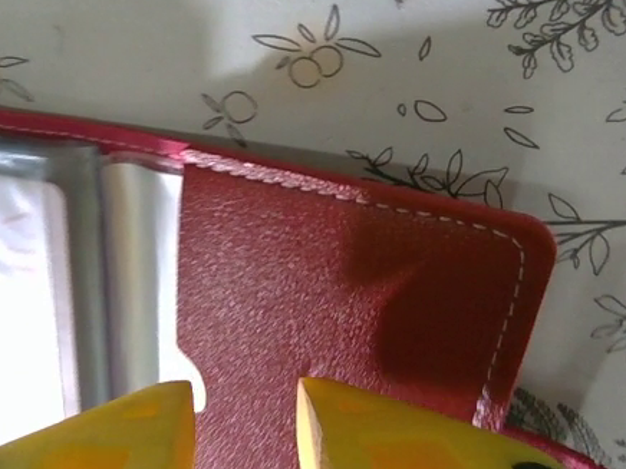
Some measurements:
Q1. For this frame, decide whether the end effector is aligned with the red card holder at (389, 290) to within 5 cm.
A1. yes

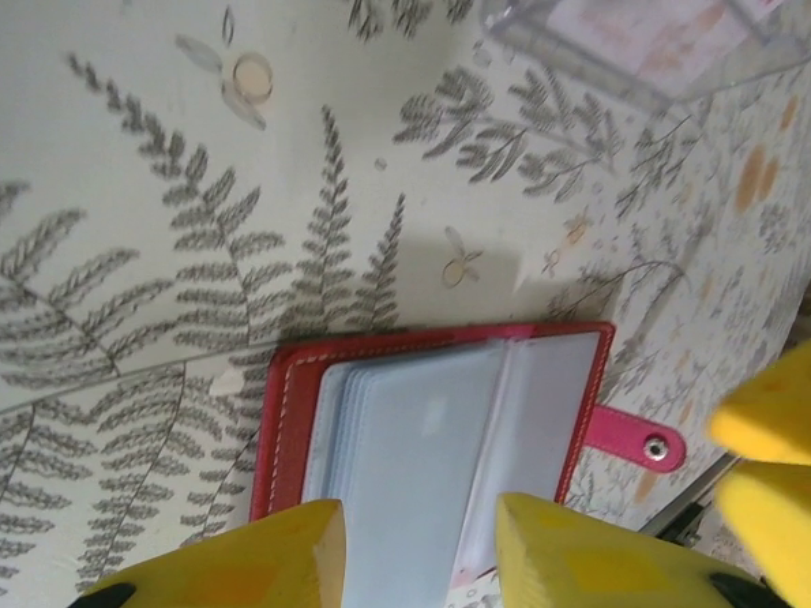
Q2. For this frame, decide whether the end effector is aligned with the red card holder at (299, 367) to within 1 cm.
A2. no

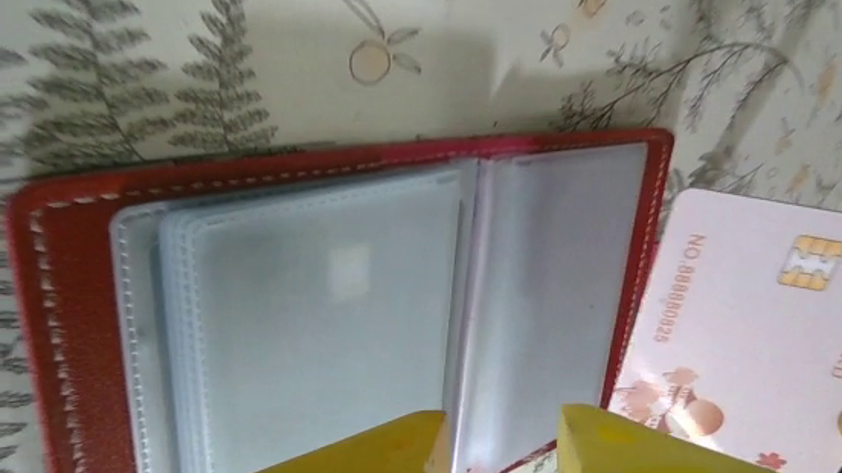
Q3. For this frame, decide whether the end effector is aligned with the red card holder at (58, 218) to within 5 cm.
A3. no

